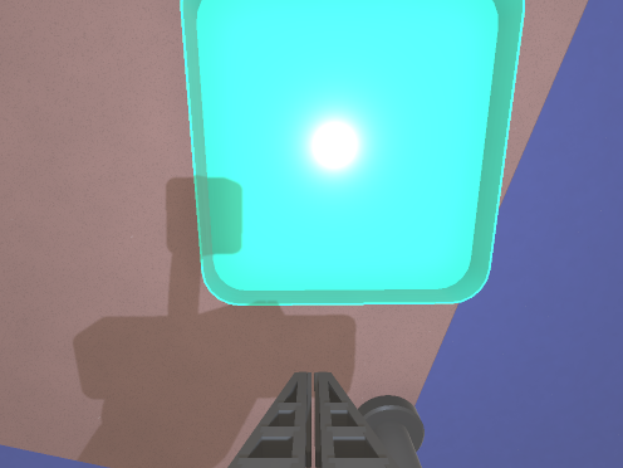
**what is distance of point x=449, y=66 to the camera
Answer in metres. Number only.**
0.310

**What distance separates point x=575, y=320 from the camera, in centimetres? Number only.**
141.4

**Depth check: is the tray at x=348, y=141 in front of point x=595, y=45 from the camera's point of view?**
yep

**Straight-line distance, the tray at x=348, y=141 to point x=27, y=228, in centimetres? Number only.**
36.4

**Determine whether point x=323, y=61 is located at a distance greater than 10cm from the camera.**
yep

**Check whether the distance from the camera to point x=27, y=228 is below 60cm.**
yep

